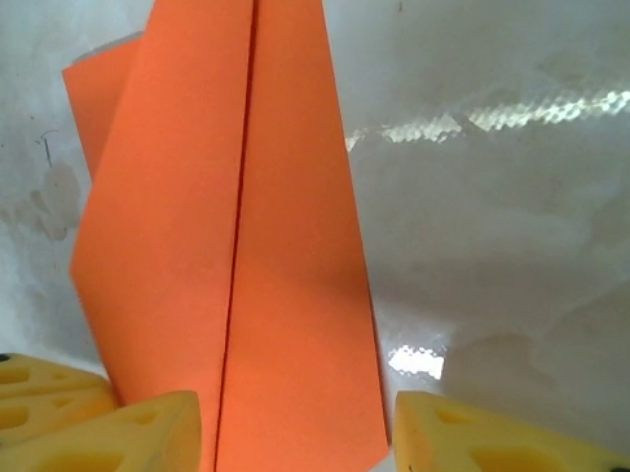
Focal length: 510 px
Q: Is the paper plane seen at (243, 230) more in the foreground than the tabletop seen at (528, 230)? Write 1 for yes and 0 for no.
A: 0
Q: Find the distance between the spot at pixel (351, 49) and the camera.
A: It's 93 millimetres away.
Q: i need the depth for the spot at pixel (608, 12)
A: 68 millimetres, roughly.
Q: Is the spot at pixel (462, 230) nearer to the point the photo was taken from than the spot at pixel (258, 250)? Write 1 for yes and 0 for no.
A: 1
